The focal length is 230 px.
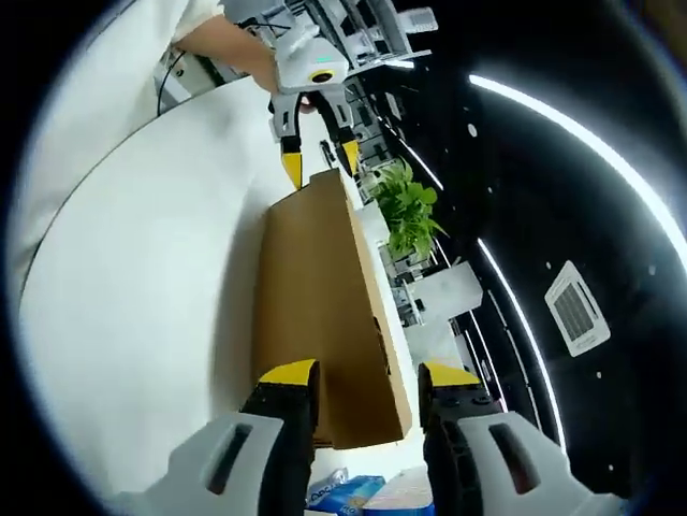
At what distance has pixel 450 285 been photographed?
17.245 ft

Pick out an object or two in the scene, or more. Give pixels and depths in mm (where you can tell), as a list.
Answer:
- white table (140, 247)
- shoe box (322, 312): 154 mm
- leafy green plant (413, 210): 752 mm
- blue-printed packet (341, 492)

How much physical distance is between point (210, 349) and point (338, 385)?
96 millimetres

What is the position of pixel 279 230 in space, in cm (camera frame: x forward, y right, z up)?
(24.6, -9.3, 3.5)

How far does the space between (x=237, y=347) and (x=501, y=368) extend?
18.690 feet

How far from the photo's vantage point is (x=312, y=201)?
9.73 inches

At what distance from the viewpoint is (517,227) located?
263.2 cm

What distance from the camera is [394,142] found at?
15.717ft

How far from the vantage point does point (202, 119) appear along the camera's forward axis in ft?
0.599

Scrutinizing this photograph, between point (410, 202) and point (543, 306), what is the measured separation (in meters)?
3.081

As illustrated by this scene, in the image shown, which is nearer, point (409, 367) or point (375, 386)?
point (375, 386)

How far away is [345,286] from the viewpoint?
0.518 feet

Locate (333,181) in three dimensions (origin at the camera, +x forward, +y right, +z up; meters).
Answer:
(0.254, -0.033, 0.095)

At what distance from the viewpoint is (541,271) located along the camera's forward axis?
2324mm

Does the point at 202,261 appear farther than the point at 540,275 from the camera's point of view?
No

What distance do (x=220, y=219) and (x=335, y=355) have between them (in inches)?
6.63

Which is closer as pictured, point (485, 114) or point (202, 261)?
point (202, 261)

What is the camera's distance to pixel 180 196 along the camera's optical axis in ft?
0.465
